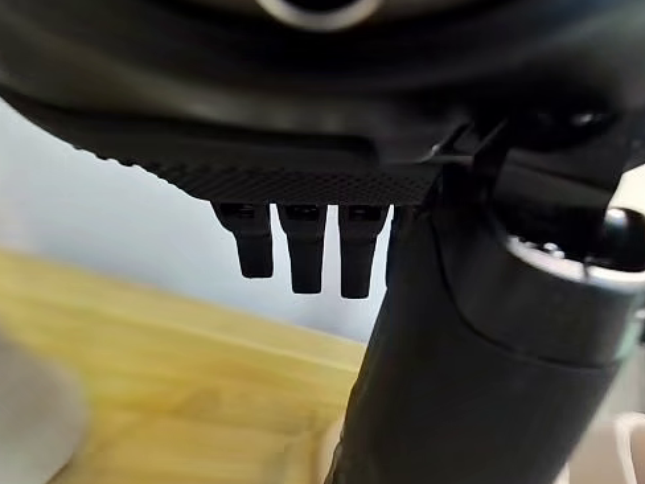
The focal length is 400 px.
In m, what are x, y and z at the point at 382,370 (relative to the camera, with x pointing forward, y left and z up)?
(0.068, -0.011, -0.023)

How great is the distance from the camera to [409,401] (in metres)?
0.063

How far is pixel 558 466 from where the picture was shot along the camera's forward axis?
61 mm

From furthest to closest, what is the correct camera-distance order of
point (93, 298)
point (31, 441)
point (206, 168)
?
point (93, 298), point (31, 441), point (206, 168)

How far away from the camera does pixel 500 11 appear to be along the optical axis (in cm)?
4.3

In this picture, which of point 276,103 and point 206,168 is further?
point 206,168

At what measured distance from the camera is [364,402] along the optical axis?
7.5cm

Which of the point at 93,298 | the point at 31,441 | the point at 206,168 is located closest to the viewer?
the point at 206,168

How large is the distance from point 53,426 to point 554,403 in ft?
0.571

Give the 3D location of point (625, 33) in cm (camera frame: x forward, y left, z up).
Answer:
(4.3, -3.3, 2.2)

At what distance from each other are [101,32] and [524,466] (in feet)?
0.268

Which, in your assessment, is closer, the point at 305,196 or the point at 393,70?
the point at 393,70

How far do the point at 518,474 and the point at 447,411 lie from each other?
17mm

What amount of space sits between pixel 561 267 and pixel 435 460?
3.8 cm

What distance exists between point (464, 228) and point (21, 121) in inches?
13.37

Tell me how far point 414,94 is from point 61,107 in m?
0.046

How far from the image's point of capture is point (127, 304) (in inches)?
10.78

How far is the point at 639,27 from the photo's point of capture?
43 mm

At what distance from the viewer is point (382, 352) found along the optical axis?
6.9cm

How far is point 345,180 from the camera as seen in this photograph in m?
0.077

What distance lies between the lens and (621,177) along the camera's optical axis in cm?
5.3

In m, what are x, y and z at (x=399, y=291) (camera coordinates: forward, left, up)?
(0.064, -0.013, -0.008)

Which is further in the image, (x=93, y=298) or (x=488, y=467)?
(x=93, y=298)
